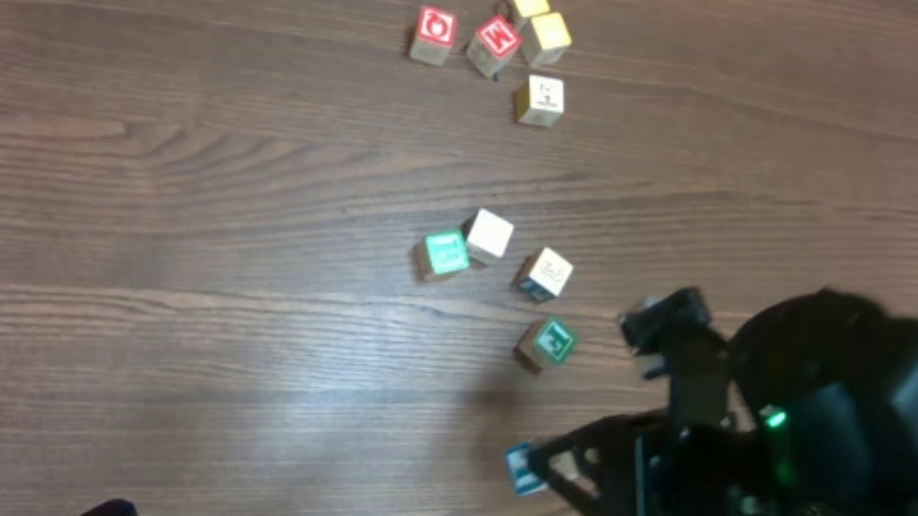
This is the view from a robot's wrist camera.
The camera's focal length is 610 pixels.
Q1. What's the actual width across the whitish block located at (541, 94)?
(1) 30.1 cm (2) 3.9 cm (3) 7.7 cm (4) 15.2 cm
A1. 2

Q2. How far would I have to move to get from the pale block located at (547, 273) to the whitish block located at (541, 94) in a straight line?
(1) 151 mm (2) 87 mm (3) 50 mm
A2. 1

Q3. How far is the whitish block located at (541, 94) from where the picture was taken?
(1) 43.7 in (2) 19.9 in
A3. 2

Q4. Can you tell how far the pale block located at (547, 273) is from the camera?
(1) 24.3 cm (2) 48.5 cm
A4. 2

